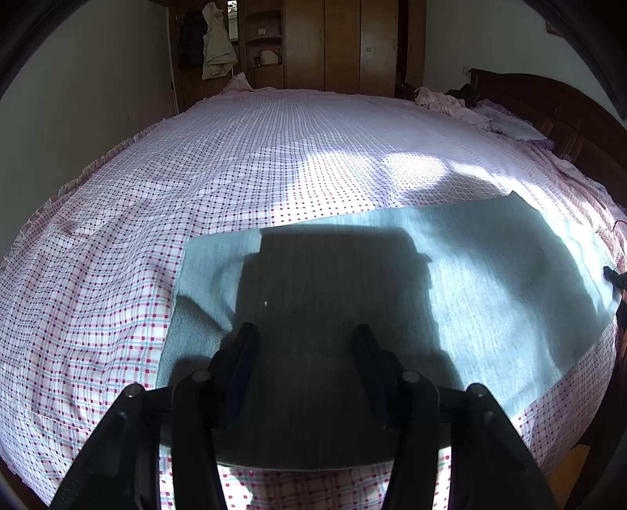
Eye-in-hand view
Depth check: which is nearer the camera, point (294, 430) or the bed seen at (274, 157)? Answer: point (294, 430)
